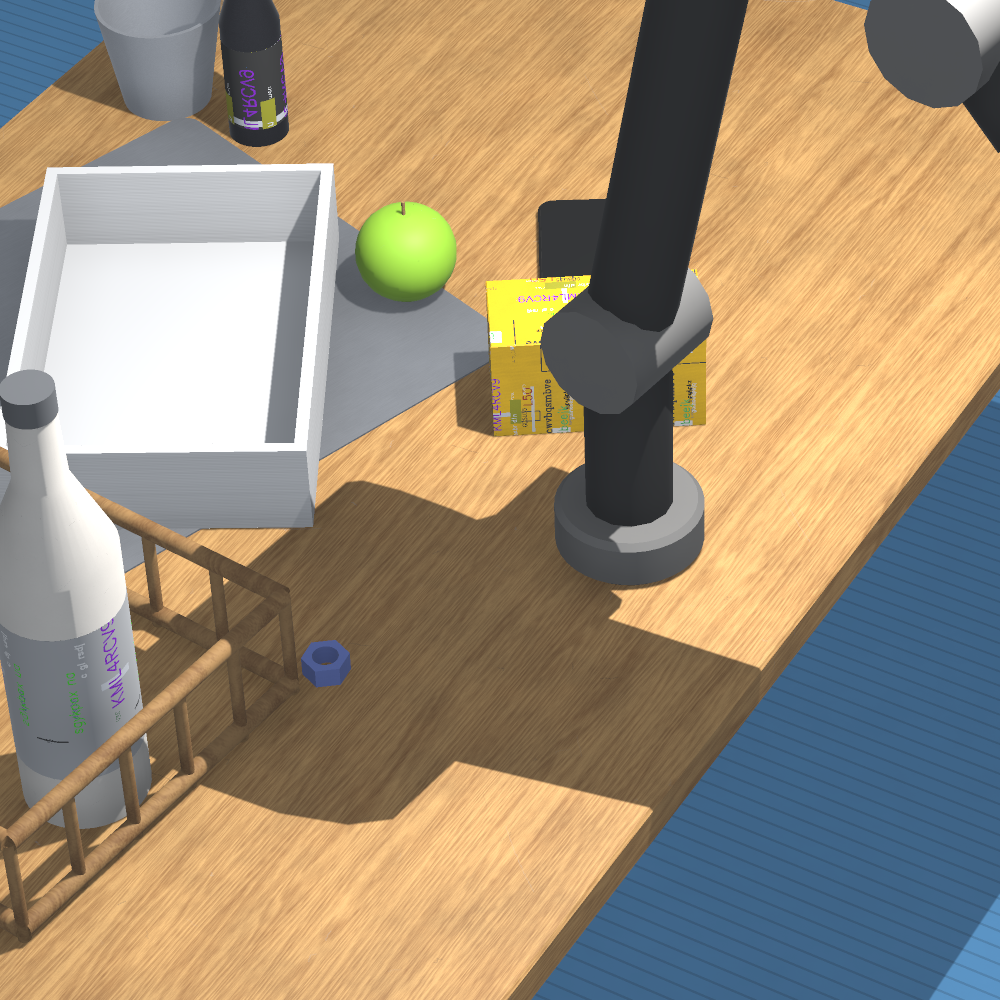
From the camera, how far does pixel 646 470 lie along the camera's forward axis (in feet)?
7.332

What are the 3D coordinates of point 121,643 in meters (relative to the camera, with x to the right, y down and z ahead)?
(-0.213, 0.081, 2.062)

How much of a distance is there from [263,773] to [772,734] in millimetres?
1060

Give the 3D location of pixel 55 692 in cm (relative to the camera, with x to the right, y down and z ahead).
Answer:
(-24.9, 10.8, 205.8)

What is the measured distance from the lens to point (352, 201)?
8.475 feet

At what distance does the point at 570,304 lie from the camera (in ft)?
7.113

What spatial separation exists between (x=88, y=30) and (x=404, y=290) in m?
1.630

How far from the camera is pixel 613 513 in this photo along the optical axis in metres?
2.258

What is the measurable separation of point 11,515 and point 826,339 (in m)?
0.670

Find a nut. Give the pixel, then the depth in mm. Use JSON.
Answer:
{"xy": [326, 655], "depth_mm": 2226}

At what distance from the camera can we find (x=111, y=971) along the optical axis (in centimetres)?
204.8

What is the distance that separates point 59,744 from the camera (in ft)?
6.840

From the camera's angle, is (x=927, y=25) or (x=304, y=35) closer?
(x=927, y=25)

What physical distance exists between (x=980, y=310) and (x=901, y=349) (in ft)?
0.225

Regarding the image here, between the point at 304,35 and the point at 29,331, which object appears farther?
the point at 304,35

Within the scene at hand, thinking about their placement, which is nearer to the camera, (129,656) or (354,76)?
(129,656)

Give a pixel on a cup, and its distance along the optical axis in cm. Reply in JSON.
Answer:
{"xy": [161, 53], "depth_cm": 261.2}

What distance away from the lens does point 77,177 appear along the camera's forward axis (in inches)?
98.84

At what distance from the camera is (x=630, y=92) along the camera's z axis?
204.9cm
